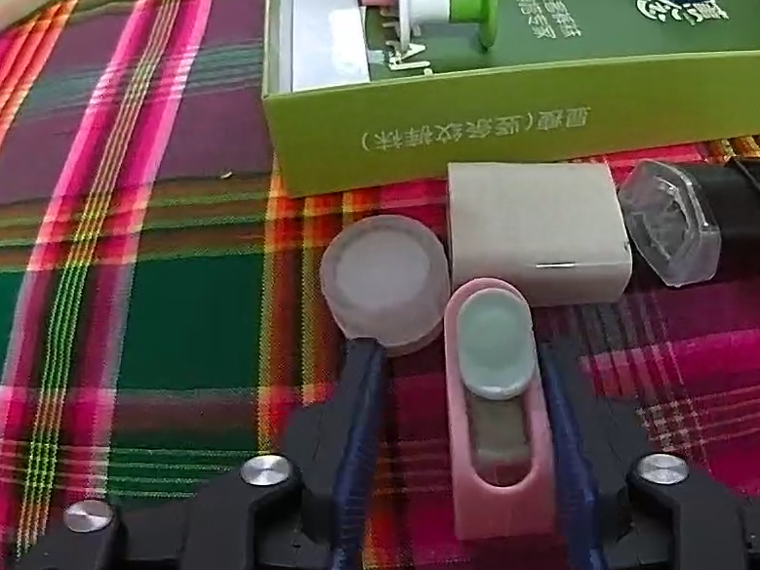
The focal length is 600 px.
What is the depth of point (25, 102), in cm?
18.6
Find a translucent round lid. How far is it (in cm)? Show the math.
Pixel: (381, 280)
Edges: (375, 216), (396, 354)
Span in pixels = sqrt((396 - 375)^2 + (354 - 216)^2) = 140 px
True span: about 3.0 cm
Depth = focal length * true span / span in pixels = 600 * 3.0 / 140 = 12.9 cm
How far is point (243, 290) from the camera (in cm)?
14.0
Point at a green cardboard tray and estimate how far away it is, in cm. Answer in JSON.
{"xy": [556, 116], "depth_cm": 15.1}
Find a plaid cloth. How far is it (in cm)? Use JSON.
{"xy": [67, 277], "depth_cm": 13.9}
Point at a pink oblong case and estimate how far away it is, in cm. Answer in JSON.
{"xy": [495, 404], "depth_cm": 10.3}
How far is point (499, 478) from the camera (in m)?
0.10
